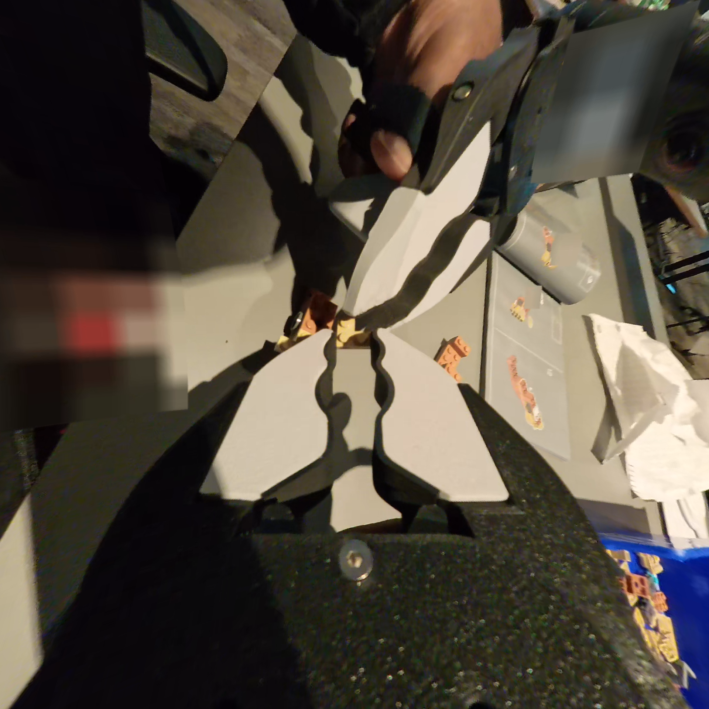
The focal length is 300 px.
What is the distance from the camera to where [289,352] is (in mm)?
108

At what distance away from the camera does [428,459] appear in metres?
0.071

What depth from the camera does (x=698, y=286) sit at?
4.522 meters

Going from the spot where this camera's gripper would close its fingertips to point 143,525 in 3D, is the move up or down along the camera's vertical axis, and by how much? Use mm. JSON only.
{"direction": "down", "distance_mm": 42}

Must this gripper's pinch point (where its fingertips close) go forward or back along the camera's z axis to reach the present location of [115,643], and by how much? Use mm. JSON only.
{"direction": "back", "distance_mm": 103}

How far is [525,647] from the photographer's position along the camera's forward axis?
4.1 cm

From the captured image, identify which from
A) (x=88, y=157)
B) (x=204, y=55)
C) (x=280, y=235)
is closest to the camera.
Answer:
(x=88, y=157)

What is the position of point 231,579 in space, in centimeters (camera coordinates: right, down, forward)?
(-1.9, 3.6, 4.7)

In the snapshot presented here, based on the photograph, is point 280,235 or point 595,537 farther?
point 280,235

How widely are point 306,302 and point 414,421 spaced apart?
0.115 meters

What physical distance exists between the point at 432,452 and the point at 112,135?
206 millimetres

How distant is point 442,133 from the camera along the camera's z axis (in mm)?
111

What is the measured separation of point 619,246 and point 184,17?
727 millimetres

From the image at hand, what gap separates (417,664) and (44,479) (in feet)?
0.476

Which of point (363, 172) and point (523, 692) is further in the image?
point (363, 172)

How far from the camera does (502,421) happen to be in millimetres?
83

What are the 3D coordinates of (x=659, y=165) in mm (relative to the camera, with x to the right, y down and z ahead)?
(130, -81, 127)

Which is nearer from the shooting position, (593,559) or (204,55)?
(593,559)

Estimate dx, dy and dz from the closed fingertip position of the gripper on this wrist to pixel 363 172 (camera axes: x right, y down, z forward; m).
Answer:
(0.005, -0.088, 0.016)

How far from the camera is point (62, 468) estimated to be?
0.379 ft

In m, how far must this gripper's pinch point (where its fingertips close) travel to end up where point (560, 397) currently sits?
0.275

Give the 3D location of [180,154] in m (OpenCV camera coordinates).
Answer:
(-0.575, -0.662, 0.985)

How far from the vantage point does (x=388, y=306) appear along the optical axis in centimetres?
15.5

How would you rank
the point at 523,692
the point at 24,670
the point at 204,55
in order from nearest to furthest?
the point at 523,692 < the point at 24,670 < the point at 204,55

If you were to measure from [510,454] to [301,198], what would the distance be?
0.674 ft

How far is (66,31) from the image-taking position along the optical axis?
11.5 centimetres

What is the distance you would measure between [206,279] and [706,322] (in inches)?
235.74
